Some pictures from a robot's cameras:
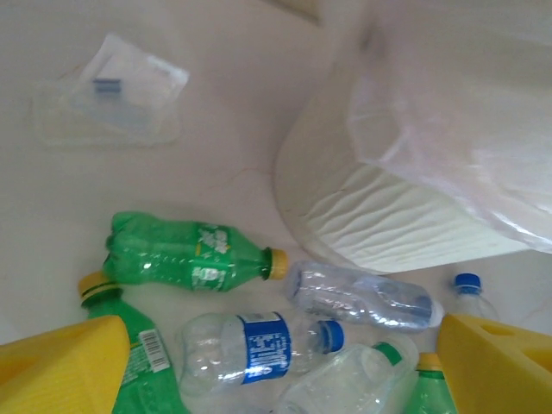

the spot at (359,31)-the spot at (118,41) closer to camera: The spot at (359,31).
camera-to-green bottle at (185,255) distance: 10.9 inches.
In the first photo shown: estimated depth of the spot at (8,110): 12.6 inches.
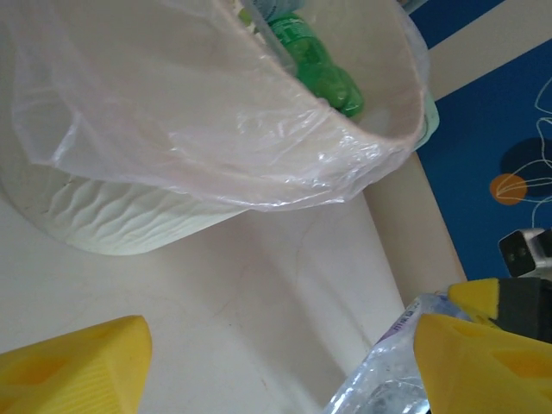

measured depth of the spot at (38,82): 5.8 inches.
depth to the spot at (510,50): 25.1 inches.
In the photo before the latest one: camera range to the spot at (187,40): 17.0 inches.
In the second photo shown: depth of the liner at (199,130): 5.6 inches.
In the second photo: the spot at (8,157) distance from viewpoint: 10.5 inches.
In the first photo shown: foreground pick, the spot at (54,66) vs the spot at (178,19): The spot at (54,66).
